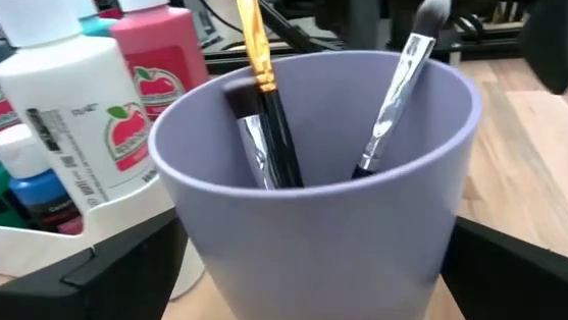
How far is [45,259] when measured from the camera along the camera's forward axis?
190 millimetres

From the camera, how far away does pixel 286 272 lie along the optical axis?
67mm

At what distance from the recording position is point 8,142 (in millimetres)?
166

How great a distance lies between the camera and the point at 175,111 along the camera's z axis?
0.096 meters

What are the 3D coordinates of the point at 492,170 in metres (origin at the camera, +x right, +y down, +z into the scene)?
(0.154, 0.008, 0.248)

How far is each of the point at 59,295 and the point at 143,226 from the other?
34 mm

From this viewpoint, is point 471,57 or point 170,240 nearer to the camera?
point 170,240

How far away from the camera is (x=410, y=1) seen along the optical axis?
202 mm

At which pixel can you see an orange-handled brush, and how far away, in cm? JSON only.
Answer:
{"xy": [258, 44], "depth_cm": 11.0}

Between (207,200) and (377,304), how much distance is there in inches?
1.78

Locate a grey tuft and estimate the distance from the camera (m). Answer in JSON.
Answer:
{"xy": [431, 13], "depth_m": 0.090}

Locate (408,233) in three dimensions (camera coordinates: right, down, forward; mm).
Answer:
(24, 14, 64)

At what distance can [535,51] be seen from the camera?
0.133 metres

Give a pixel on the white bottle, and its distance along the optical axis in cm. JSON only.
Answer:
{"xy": [68, 109], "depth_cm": 13.5}

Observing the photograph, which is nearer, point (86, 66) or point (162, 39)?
point (86, 66)

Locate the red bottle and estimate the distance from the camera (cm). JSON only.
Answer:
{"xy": [160, 42], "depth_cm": 18.5}

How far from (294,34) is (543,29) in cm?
42.2

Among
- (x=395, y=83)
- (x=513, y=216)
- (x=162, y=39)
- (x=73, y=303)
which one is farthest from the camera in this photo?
(x=513, y=216)

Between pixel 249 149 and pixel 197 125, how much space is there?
0.74 inches

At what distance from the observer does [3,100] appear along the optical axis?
21.2 centimetres

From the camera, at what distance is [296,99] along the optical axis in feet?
0.393
